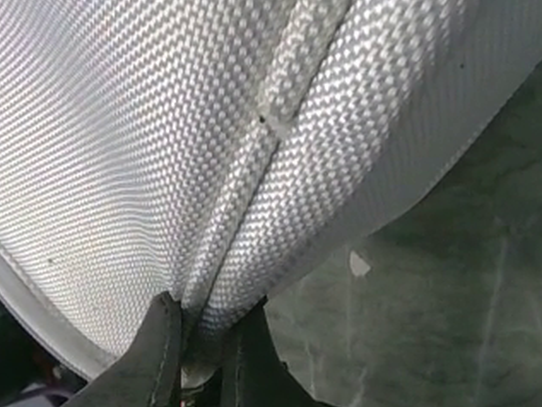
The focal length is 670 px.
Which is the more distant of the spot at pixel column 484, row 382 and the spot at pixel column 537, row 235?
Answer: spot at pixel column 484, row 382
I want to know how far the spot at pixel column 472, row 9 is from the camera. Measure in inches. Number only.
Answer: 3.5
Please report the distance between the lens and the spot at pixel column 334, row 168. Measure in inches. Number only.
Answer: 4.0
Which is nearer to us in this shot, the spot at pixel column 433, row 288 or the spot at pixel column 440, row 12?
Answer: spot at pixel column 440, row 12
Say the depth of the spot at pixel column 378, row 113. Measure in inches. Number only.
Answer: 3.7
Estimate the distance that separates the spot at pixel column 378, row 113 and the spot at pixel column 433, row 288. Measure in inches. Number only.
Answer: 4.8
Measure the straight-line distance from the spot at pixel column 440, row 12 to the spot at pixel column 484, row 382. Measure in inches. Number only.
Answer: 6.0
